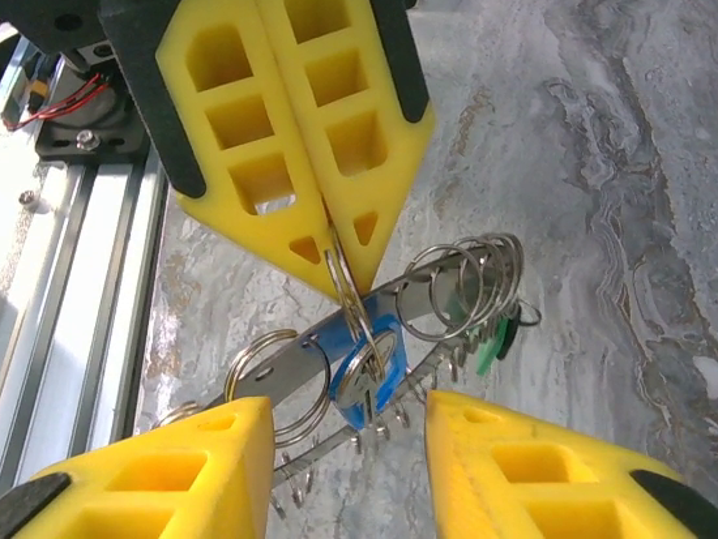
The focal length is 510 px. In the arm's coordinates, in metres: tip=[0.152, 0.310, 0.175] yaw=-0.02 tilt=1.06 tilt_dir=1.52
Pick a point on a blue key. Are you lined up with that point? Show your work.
Blue key: at (363, 375)
Spot straight below the gripper: (333, 516)
Offset right in the picture: about 0.004 m
Offset up in the picture: about 0.015 m
Picture right, in the arm's axes = (cos(yaw), sin(yaw)) = (cos(-0.02), sin(-0.02)) = (1.000, -0.020)
Picture up, in the arm's axes = (-sin(yaw), cos(yaw)) = (0.020, 1.000)
Move = offset right * picture right + offset up * picture up = 0.004 * (1.000, -0.020) + 0.015 * (0.020, 1.000) = (0.004, 0.015) m
Target = tip + move = (0.152, 0.310) + (0.004, 0.015) = (0.156, 0.325) m
Length of the move = sqrt(0.004^2 + 0.015^2) = 0.016 m
Lined up (within 0.02 m)? 0.016 < 0.02, so yes
